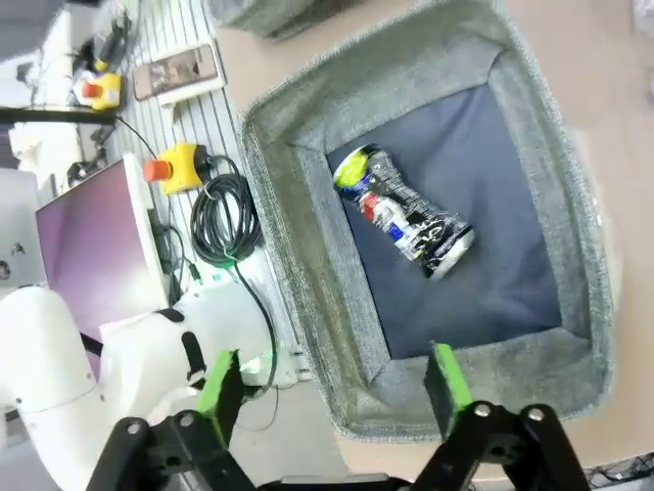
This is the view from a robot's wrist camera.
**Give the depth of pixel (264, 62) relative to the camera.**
36.0 cm

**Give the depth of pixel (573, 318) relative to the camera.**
24.1 cm

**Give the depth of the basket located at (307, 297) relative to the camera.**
29.6 cm

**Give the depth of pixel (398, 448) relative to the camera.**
35.7 cm

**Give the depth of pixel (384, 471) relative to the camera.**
37.2 cm

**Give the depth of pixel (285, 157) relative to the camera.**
32.4 cm

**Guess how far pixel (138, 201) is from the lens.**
66.9 cm

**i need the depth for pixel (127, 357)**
38.3 cm

